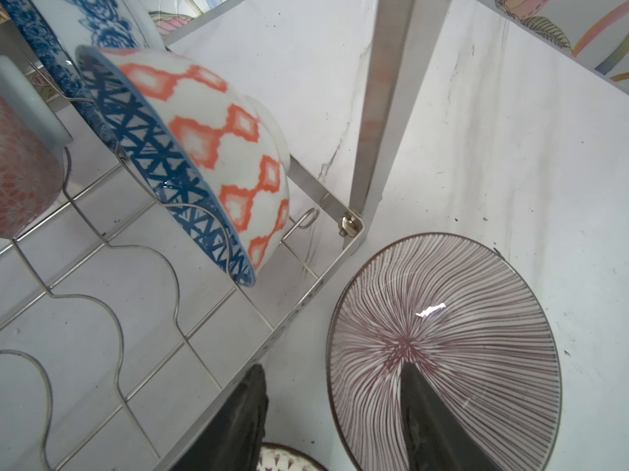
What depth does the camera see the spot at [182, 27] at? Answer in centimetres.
32.1 cm

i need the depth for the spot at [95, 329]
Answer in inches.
7.9 in

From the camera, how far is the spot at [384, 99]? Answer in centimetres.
7.7 cm

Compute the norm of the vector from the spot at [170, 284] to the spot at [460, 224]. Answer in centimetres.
23.4 cm

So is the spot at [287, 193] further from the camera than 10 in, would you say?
No

